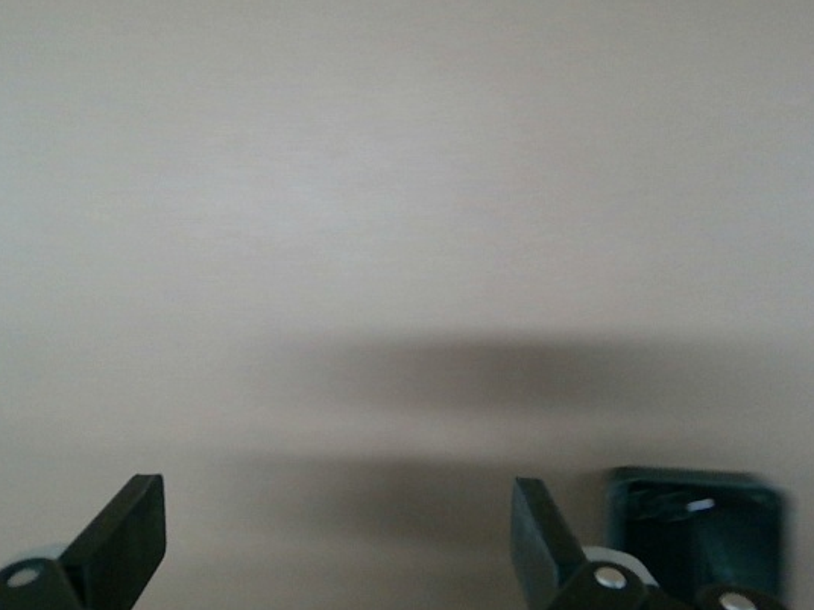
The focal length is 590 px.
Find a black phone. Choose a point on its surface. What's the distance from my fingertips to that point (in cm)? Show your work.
Where the fingertips would meet: pixel (340, 490), depth ≈ 16.4 cm
Black phone: pixel (699, 527), depth ≈ 23.3 cm
Forward = object depth - fingertip depth = 23.3 - 16.4 = 6.9 cm
Right of the fingertips ≈ 13.9 cm
Down from the fingertips ≈ 4.2 cm
Total distance = √(forward² + right² + down²) = √(6.9² + 13.9² + 4.2²) = 16.1 cm
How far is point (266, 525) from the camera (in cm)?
27.3
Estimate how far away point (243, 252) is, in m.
0.275
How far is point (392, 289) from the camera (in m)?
0.270
